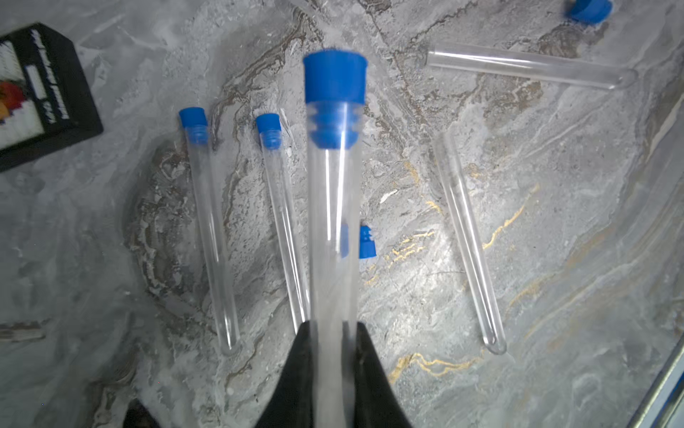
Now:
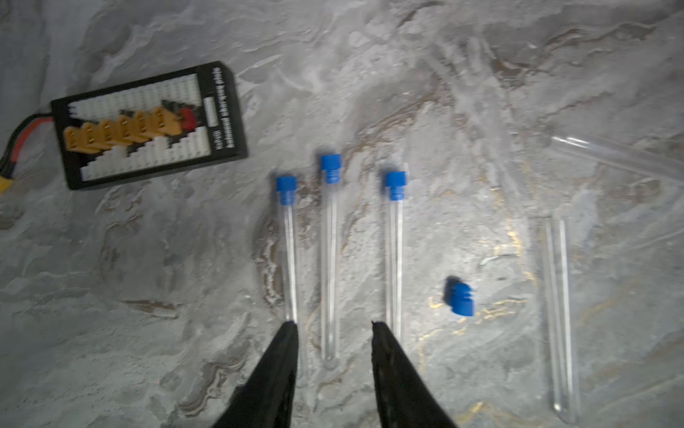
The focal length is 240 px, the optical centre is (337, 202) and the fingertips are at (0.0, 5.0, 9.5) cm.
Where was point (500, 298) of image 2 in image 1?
[407, 235]
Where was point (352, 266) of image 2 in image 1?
[243, 233]
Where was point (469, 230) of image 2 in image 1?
[362, 169]
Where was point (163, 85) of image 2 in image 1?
out of view
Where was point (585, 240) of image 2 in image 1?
[481, 156]
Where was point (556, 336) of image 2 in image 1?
[469, 263]
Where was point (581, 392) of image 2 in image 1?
[508, 318]
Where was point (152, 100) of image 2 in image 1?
out of view
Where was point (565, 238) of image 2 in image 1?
[460, 157]
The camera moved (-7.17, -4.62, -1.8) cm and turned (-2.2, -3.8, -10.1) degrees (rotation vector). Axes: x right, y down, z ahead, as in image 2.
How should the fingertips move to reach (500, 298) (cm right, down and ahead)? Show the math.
Same point in image 1: (407, 235)
Lens distortion: small
Corrected for the turn = (407, 235) rotated by (2.2, 3.8, 10.1) degrees = (418, 240)
Shift in x = 418 - 500 = -82 px
Pixels from centre = 418 - 337 = 81 px
Depth = (focal length · move right - pixels from centre · move ahead) / shift = (240 · (-7.17) - 81 · (-1.8)) / (-82) = (-1720.8 - (-145.8)) / (-82) = -1575 / (-82) = 19.2 cm
Right of the camera ≈ 13.1 cm
Down from the camera ≈ 7.2 cm
Offset = (right, down, depth) - fingertips = (13.1, 7.2, 19.2) - (0.0, 5.0, 9.5) = (13.1, 2.2, 9.7) cm
If I closed now, would that point be between the fingertips? no
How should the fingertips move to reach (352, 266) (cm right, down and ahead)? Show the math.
Same point in image 1: (243, 233)
Lens distortion: small
Corrected for the turn = (243, 233) rotated by (2.2, 3.8, 10.1) degrees = (258, 208)
Shift in x = 258 - 352 = -94 px
Pixels from centre = 258 - 337 = -79 px
Depth = (focal length · move right - pixels from centre · move ahead) / shift = (240 · (-7.17) - (-79) · (-1.8)) / (-94) = (-1720.8 - 142.2) / (-94) = -1863 / (-94) = 19.8 cm
Right of the camera ≈ 1.3 cm
Down from the camera ≈ 5.0 cm
Offset = (right, down, depth) - fingertips = (1.3, 5.0, 19.8) - (0.0, 5.0, 9.5) = (1.3, 0.0, 10.3) cm
If I closed now, would that point be between the fingertips? no
